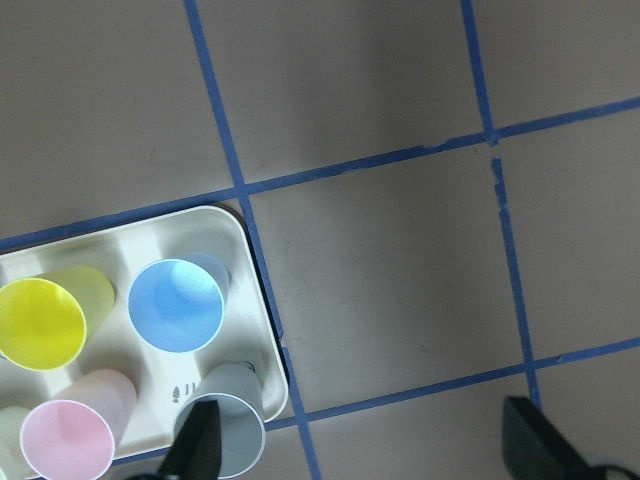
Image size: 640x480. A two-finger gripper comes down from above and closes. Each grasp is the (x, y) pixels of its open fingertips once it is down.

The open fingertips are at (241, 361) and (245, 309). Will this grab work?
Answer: No

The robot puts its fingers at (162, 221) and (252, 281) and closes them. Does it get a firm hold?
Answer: No

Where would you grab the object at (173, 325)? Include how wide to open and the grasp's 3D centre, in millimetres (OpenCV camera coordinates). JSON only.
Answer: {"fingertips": [[139, 264], [225, 330]], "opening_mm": 90, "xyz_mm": [-117, 47, 389]}

